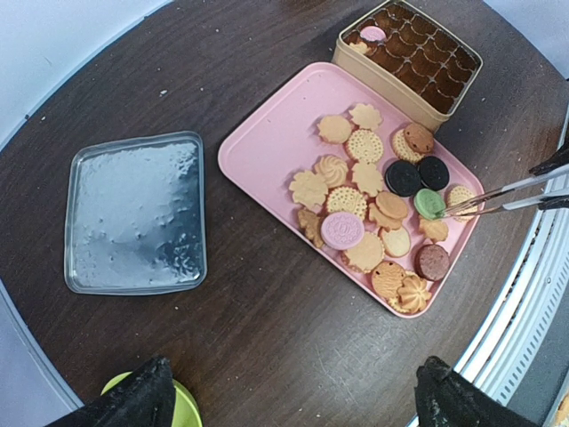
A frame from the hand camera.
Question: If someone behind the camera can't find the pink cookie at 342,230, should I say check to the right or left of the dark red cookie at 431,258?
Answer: Left

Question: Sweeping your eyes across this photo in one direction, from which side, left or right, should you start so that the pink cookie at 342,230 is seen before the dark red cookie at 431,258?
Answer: Left

